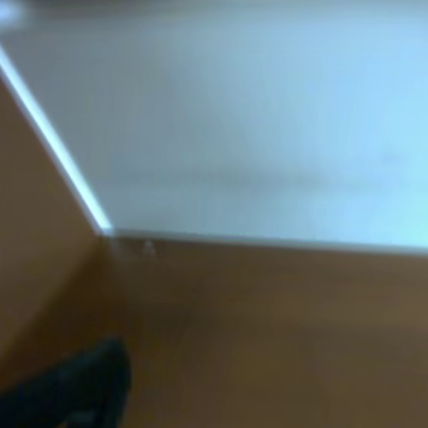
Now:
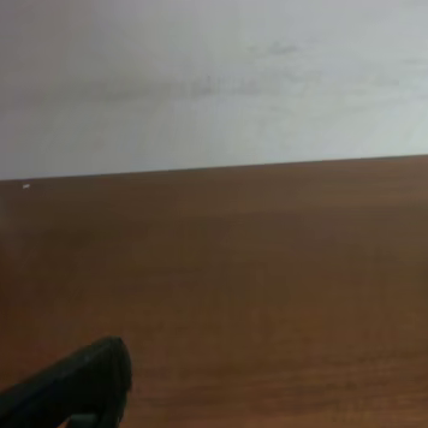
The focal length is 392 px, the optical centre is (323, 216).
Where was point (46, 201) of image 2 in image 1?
[169, 270]
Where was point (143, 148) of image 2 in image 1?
[251, 221]
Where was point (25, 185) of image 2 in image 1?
[148, 243]
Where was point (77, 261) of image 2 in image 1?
[202, 364]
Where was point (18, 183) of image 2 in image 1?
[142, 240]
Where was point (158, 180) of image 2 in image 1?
[263, 256]
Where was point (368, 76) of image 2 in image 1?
out of view
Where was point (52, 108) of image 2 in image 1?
[174, 185]
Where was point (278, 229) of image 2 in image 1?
[375, 355]
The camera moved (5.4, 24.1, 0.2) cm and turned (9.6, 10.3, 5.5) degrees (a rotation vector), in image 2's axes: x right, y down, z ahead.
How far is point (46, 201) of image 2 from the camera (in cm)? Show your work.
In image 1: (169, 270)
Lens distortion: small
Without the rotation = (169, 270) rotated by (-9.6, -10.3, -5.5) degrees = (81, 369)
Parallax in y = 369 - 201 = 168 px
Pixels from centre = 369 - 216 = 153 px
Depth = (focal length × move down - pixels from centre × move ahead) / parallax = (392 × 24.1 - 153 × 0.2) / 168 = (9447.2 - 30.6) / 168 = 9416.6 / 168 = 56.1 cm
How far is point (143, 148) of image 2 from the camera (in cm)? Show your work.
In image 1: (251, 221)
Lens distortion: small
Without the rotation = (251, 221) rotated by (-9.6, -10.3, -5.5) degrees = (177, 301)
Parallax in y = 301 - 148 = 153 px
Pixels from centre = 301 - 216 = 85 px
Depth = (focal length × move down - pixels from centre × move ahead) / parallax = (392 × 24.1 - 85 × 0.2) / 153 = (9447.2 - 17) / 153 = 9430.2 / 153 = 61.6 cm
